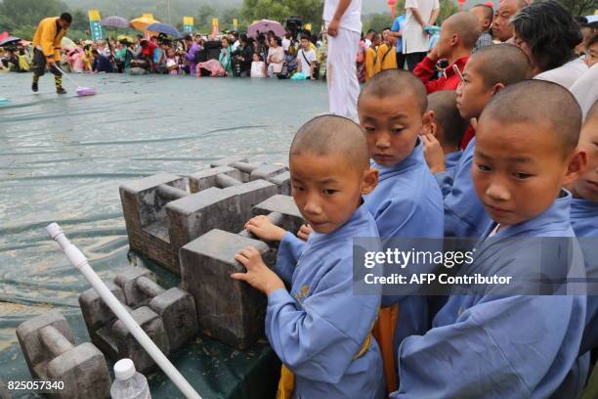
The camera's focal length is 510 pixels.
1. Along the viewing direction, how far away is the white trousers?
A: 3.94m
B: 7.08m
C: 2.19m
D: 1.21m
A: 3.94m
